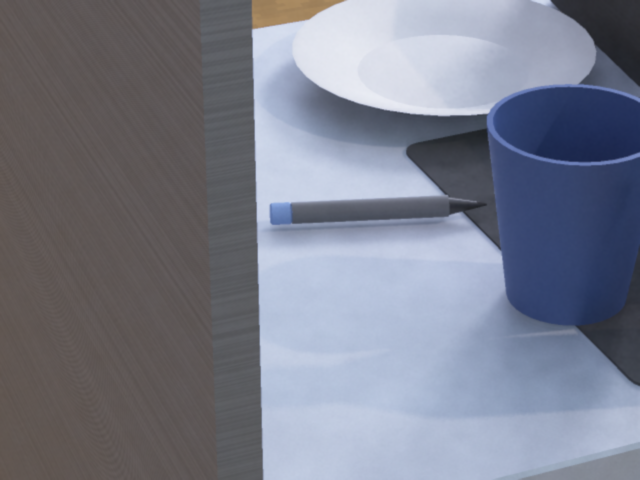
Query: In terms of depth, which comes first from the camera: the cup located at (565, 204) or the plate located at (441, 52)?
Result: The cup.
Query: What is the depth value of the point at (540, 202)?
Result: I'd estimate 39.4 inches.
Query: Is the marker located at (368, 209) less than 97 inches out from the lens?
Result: Yes
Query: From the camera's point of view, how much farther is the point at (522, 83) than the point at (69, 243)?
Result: I'd say 9.2 inches.
